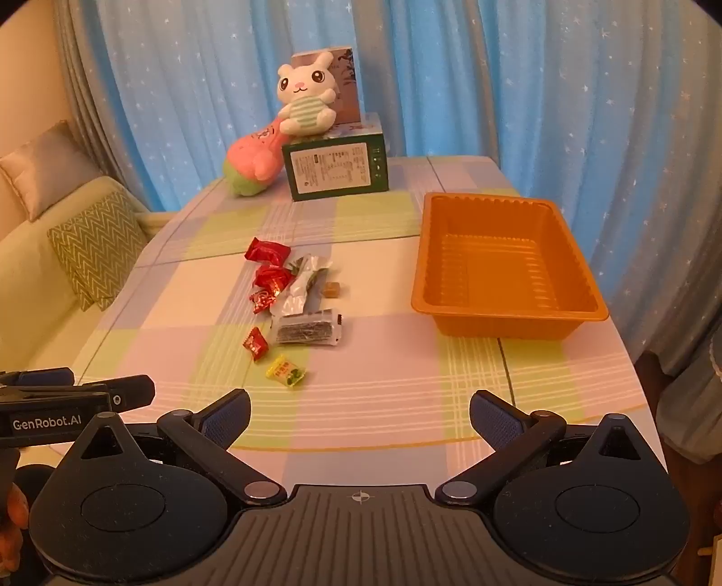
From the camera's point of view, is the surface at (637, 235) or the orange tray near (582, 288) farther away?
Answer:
The surface at (637, 235).
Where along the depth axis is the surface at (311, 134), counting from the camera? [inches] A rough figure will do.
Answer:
About 24 inches.
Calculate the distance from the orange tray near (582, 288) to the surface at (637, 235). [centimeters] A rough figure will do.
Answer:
About 83 centimeters.
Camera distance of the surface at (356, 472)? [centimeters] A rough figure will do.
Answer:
About 28 centimeters.
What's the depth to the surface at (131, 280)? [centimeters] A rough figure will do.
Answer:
About 56 centimeters.
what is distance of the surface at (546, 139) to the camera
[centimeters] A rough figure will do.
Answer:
About 75 centimeters.
